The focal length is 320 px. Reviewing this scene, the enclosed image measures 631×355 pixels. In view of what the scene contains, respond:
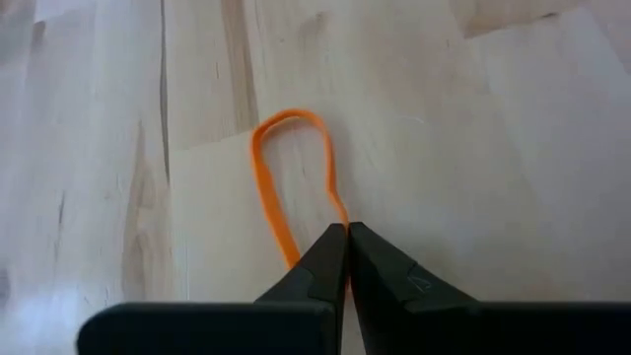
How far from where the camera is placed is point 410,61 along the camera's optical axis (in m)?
0.126

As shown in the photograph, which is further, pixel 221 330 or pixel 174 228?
pixel 174 228

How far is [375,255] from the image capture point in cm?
7.9

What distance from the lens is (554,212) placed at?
3.94 inches

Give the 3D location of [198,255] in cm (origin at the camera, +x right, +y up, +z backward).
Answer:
(-4.6, -2.9, -12.3)

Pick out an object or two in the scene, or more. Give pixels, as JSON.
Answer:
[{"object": "orange rubber band", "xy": [291, 177]}]

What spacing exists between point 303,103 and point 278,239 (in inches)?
2.21

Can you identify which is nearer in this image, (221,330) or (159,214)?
(221,330)

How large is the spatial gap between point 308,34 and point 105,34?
0.383 feet

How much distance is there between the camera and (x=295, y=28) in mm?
144

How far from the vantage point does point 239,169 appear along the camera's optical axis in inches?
5.11

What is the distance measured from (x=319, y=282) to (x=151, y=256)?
3.62 inches

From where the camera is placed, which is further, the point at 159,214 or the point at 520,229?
the point at 159,214

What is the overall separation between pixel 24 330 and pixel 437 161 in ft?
0.584

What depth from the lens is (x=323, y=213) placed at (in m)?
0.117

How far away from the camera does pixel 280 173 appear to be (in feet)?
0.410

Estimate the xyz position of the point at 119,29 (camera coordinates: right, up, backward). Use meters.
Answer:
(-0.107, 0.082, -0.171)

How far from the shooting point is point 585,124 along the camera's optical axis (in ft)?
0.346
